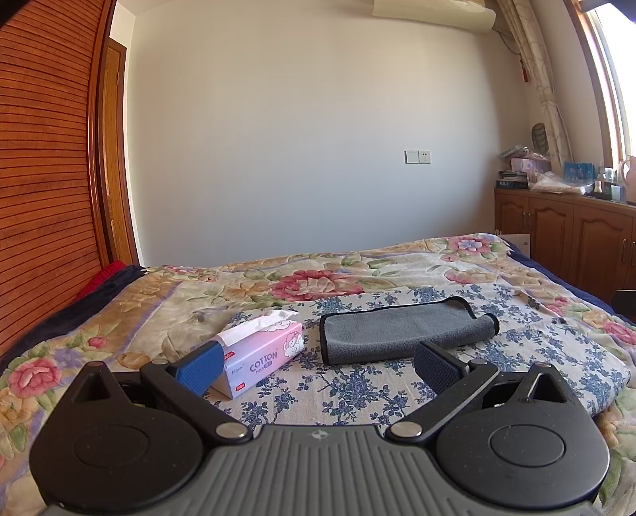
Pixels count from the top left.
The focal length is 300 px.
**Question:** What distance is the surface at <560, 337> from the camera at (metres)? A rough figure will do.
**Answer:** The depth is 0.4 m.

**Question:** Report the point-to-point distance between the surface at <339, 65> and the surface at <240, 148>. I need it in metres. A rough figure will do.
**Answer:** Somewhere around 0.8 m.

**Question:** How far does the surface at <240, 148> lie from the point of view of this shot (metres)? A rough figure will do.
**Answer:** Approximately 1.6 m.

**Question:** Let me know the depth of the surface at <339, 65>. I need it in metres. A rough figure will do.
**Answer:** It's 1.5 m away.

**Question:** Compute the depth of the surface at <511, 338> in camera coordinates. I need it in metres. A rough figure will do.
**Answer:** It's about 0.4 m away.

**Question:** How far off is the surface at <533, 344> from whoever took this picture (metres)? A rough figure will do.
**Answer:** The depth is 0.4 m.

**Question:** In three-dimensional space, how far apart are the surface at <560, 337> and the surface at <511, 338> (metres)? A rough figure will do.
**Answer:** Looks like 0.1 m.

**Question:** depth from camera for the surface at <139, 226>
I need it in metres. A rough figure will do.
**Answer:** That's 1.8 m.

